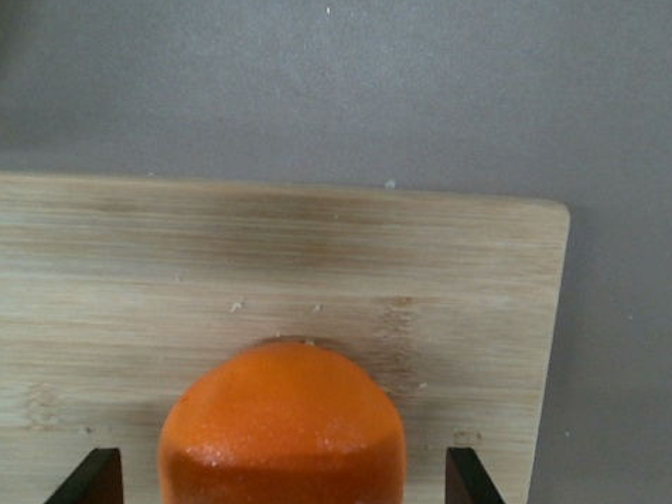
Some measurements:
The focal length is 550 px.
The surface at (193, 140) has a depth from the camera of 18.8cm.
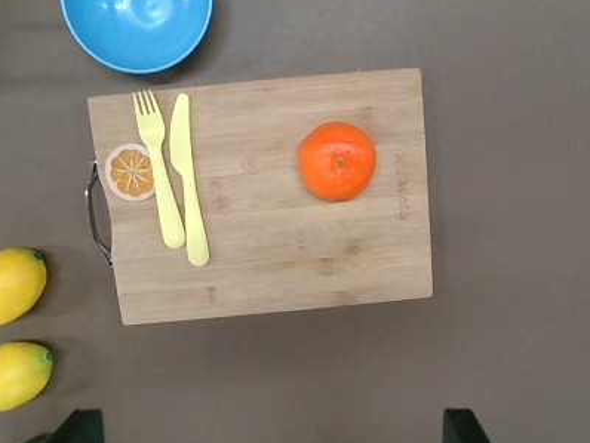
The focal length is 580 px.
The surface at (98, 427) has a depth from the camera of 15.0cm.
